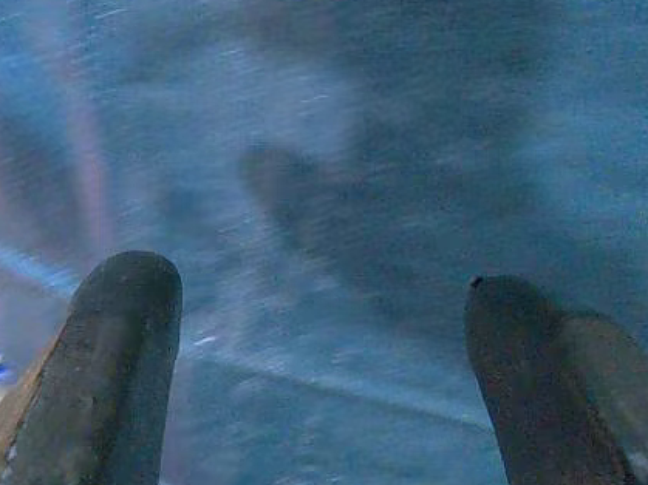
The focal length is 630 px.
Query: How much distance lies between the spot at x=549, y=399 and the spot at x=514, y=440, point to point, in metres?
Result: 0.015 m
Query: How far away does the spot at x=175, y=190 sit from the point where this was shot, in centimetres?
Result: 22.5 cm
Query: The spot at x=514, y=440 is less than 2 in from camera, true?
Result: nope
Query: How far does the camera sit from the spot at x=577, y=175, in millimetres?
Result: 194 mm
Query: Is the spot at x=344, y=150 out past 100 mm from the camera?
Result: yep
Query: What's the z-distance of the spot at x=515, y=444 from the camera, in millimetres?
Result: 88 mm
